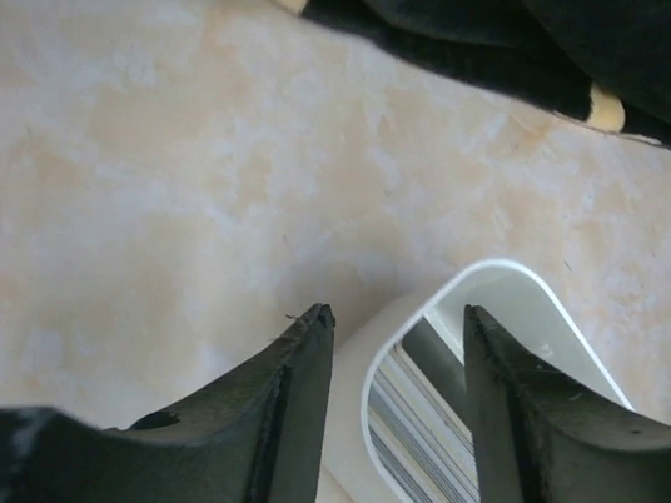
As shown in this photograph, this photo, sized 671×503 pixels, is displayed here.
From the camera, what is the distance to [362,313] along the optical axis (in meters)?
0.271

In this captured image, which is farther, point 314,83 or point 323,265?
point 314,83

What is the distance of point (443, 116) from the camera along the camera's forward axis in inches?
12.54

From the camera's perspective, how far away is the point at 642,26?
29.7 centimetres

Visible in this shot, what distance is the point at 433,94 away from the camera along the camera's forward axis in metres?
0.319

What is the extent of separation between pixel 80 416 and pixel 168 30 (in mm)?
178

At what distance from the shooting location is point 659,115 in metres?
0.361

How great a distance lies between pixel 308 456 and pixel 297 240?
6.62 inches

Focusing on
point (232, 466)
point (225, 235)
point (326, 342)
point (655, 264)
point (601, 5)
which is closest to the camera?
point (232, 466)

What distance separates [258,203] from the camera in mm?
266

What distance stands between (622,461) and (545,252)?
0.988 ft

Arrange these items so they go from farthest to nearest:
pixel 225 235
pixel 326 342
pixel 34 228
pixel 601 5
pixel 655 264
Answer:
pixel 655 264, pixel 601 5, pixel 225 235, pixel 34 228, pixel 326 342

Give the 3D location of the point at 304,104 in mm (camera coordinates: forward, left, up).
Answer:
(287, 15, 77)

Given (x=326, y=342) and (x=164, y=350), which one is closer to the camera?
(x=326, y=342)

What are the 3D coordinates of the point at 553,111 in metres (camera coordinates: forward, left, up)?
(0.348, -0.147, 0.094)

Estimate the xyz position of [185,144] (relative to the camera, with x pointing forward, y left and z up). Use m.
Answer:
(0.260, 0.069, 0.050)

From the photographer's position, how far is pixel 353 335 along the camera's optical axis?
260mm

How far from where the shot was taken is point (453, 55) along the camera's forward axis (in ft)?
1.046

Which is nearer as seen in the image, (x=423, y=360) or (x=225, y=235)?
(x=423, y=360)

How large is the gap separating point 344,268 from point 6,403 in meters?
0.148

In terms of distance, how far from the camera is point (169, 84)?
0.866 ft

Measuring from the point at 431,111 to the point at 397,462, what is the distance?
0.649 feet

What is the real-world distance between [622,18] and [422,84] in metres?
0.120
